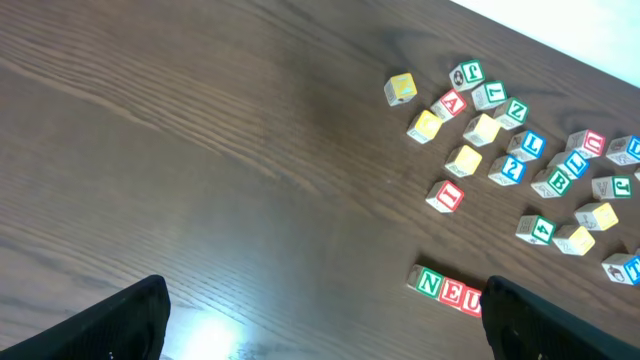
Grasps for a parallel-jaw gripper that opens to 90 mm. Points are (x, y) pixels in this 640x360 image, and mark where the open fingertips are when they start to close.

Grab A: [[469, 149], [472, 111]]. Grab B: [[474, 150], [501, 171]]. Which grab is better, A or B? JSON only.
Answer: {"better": "A", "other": "finger_hits_object"}

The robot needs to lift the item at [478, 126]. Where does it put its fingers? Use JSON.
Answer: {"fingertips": [[463, 114], [491, 149]]}

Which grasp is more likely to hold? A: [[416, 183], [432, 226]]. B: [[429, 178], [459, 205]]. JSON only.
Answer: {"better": "B", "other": "slips"}

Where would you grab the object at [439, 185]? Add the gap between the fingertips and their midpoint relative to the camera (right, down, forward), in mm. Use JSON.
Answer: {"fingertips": [[428, 178], [447, 218]], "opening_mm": 60, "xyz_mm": [155, 25, 437]}

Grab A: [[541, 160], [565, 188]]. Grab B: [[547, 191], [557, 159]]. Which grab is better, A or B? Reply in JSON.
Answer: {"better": "A", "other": "too_narrow"}

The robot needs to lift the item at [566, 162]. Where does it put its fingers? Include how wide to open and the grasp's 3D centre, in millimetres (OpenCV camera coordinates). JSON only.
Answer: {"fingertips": [[528, 172], [557, 201]], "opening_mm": 58, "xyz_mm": [315, 10, 460]}

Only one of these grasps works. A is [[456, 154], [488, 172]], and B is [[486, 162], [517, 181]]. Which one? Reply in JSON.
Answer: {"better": "B", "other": "finger_hits_object"}

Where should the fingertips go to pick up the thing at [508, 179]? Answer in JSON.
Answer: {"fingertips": [[497, 154], [506, 189]]}

